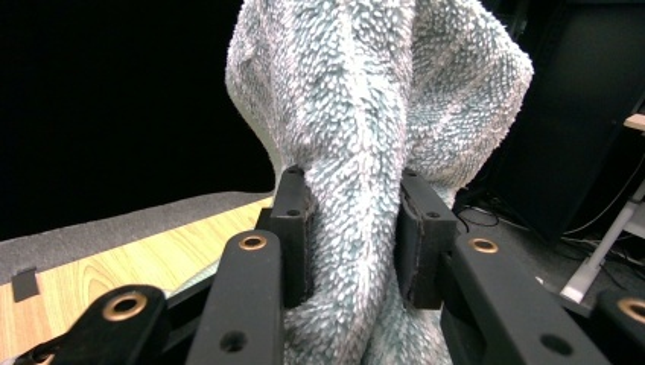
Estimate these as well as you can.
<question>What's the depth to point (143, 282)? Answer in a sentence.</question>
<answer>That's 0.399 metres.</answer>
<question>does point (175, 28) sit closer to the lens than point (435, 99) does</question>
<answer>no</answer>
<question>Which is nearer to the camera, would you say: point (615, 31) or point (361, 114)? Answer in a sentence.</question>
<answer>Point (361, 114) is in front.</answer>
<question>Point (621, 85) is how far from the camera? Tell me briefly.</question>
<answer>1.178 metres.</answer>
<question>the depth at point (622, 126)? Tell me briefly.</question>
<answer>1.169 metres or so.</answer>
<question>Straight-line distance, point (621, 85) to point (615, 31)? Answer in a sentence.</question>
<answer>I get 0.221 metres.</answer>
